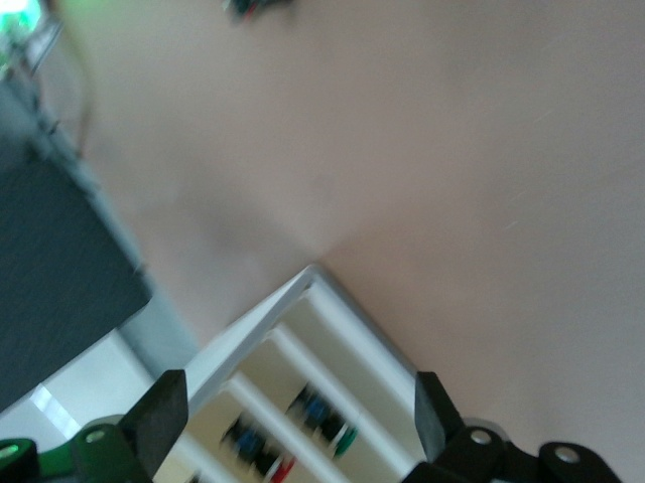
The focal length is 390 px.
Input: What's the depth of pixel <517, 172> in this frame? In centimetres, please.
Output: That's 27.6 cm.
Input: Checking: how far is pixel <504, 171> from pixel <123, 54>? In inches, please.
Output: I get 17.2 in.
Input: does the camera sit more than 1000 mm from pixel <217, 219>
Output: Nope
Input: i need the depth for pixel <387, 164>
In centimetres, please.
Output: That's 33.3 cm.
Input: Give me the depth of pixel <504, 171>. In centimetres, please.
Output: About 28.1 cm.
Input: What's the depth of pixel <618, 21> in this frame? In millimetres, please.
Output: Its depth is about 206 mm.
